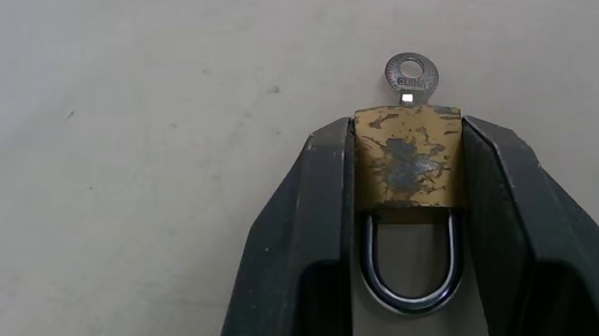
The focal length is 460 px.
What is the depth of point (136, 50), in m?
0.121
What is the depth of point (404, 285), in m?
0.087
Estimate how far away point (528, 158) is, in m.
0.076
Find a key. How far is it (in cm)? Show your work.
Position in the image: (411, 77)
Endpoints: (386, 78), (438, 78)
Size in pixels = 438 − 386 = 52 px
Actual size ≈ 1.2 cm
Distance = focal length × actual size / size in pixels = 460 × 1.2 / 52 = 10.6 cm
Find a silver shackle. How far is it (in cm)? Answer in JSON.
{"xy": [409, 275], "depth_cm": 8.7}
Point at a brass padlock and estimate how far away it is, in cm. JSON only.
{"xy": [409, 159], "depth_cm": 8.9}
